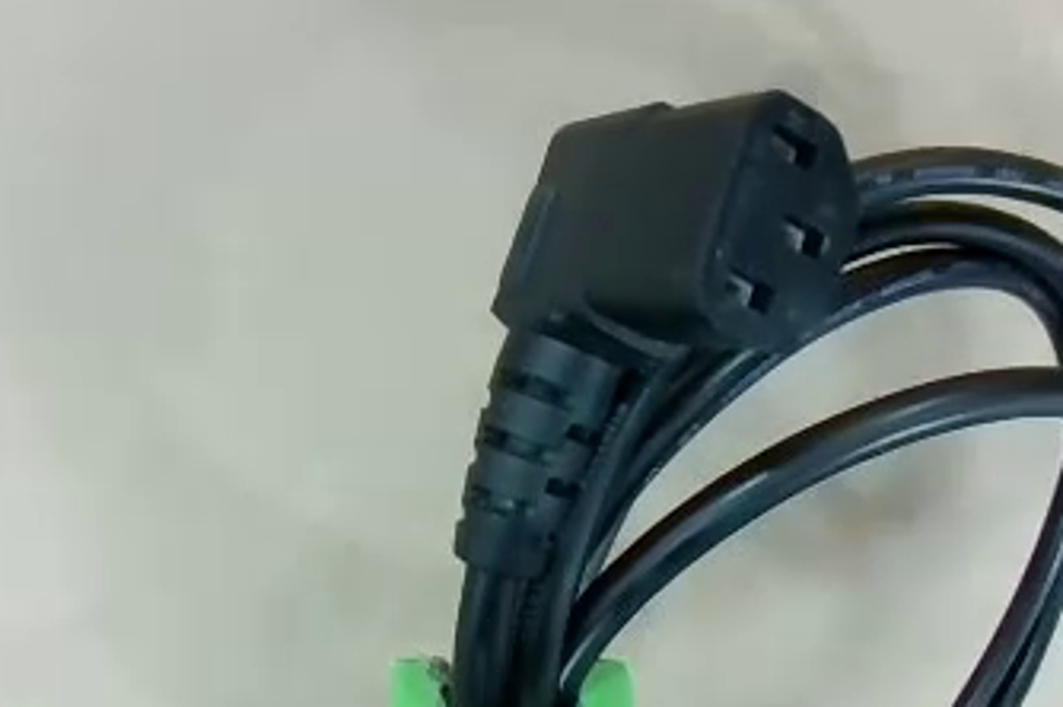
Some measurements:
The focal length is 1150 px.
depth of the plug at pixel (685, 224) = 4.2 inches
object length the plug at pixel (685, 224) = 1.5 inches
